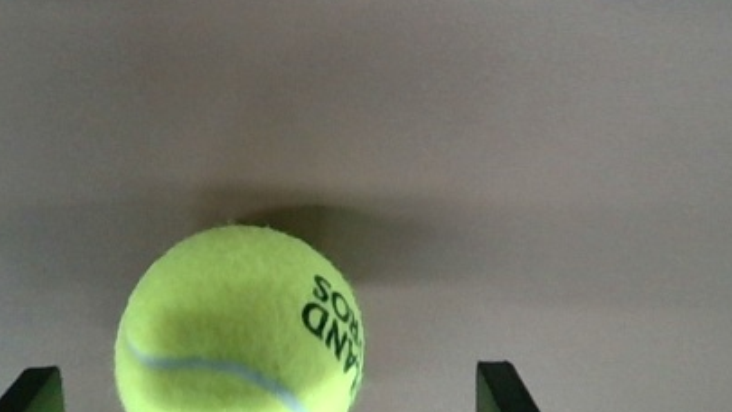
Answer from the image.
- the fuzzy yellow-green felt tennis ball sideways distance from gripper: left 0.007 meters
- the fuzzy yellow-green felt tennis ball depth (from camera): 0.158 meters
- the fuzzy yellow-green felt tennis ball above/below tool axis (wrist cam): up 0.007 meters
